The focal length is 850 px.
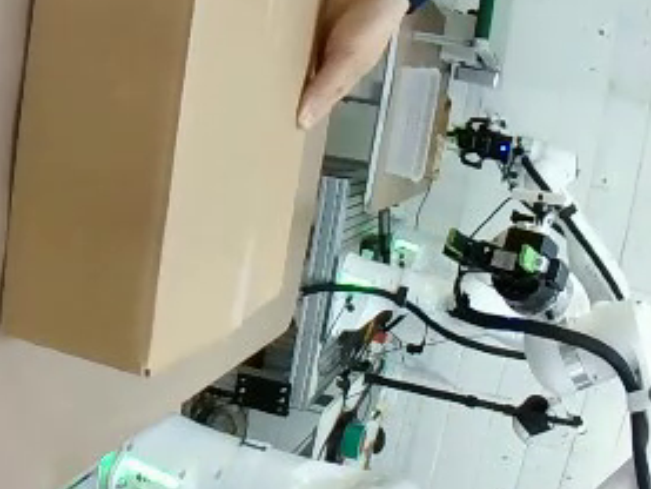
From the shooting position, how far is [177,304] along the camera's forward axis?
0.480 m

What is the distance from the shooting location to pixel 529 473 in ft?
11.322

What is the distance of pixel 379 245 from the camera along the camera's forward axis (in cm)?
259.7

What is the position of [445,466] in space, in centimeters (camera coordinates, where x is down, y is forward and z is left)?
(93.7, 354.8, -52.9)

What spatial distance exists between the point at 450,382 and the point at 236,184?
2886mm

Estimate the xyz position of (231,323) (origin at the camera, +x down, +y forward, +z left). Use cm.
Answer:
(5.3, 57.5, 6.3)

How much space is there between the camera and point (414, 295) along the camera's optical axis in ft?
7.208

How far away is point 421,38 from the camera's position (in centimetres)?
220.4

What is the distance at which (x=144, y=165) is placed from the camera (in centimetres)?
44.1

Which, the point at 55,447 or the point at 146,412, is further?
the point at 146,412

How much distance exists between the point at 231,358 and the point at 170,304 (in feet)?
1.554

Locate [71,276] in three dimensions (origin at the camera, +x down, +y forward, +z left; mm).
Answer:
(17, 462, 141)

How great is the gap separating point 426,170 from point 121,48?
199.6cm

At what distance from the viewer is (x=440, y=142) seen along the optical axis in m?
2.485

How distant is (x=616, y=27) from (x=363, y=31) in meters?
2.855

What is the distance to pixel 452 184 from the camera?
128.82 inches

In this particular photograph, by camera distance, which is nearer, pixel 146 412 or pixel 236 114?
pixel 236 114

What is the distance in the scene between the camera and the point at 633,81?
317.6 centimetres

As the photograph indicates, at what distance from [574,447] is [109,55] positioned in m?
3.311

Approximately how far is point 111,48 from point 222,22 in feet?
0.209
